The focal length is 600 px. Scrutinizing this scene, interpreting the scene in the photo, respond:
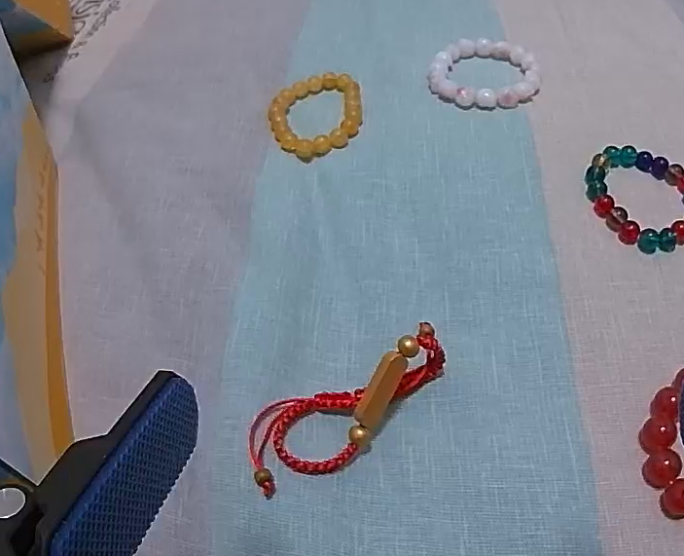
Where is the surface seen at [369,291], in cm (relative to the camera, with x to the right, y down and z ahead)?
(1.2, 0.6, 26.0)

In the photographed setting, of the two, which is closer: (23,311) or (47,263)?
(23,311)

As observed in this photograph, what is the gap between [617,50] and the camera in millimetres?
354

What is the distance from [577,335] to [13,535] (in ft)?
0.713

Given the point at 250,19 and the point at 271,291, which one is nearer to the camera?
the point at 271,291

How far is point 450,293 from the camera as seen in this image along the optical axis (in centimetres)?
25.4

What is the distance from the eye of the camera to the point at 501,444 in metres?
0.210

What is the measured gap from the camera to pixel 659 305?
0.765 feet

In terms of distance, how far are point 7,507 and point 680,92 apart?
1.267ft

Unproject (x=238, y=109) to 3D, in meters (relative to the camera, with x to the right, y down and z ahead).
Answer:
(-0.065, -0.100, 0.351)

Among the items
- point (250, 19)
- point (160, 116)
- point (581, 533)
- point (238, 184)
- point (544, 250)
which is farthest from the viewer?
point (250, 19)

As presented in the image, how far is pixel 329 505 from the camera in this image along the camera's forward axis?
0.206 m

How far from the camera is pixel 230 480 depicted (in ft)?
0.704

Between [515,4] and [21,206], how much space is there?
0.369 metres

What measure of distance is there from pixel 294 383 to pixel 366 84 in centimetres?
20.0

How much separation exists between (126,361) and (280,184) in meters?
0.119

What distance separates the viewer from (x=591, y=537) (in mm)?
182

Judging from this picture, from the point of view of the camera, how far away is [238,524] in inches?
8.06

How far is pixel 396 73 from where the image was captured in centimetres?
35.7

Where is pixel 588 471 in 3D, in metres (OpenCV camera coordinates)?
(0.087, 0.073, 0.197)

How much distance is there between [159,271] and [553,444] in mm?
192

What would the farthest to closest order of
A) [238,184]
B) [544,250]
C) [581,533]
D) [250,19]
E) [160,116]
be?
[250,19] > [160,116] > [238,184] > [544,250] > [581,533]

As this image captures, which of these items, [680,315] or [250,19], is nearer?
[680,315]
